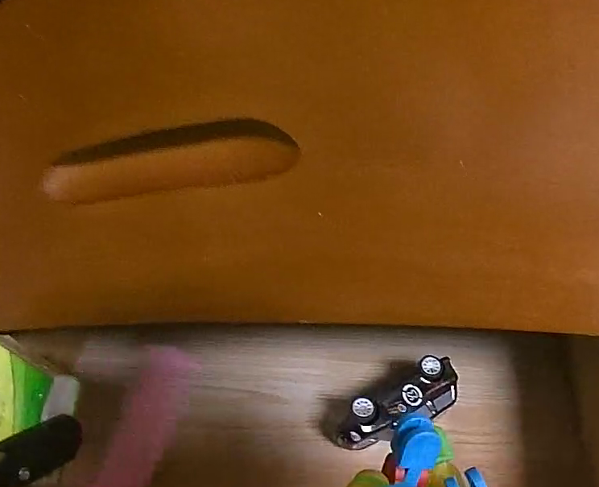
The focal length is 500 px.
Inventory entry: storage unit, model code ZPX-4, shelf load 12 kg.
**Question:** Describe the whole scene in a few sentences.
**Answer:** A brown wooden panel fills the upper part of the view, and below it is a pale wood-grain surface. A black toy car and a colourful plastic toy with blue, green, yellow and red parts are at the lower right. At the lower left are a dark gripper part, a blurry pink shape and something green and yellow.

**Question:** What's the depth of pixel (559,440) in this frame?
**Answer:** Roughly 22.7 cm

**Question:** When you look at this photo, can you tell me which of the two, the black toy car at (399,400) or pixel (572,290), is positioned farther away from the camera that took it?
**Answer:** The black toy car at (399,400)

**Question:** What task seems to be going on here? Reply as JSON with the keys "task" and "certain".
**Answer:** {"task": "opening or closing a drawer, or handling the toys in it", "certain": false}

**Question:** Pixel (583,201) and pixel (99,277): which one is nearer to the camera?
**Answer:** Pixel (583,201)

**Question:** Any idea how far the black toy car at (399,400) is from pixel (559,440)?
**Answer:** Roughly 9.5 cm

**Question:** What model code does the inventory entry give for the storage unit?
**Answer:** ZPX-4

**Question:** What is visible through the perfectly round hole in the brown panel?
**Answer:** The opening in the brown panel is a long slot with rounded ends, not a round hole.

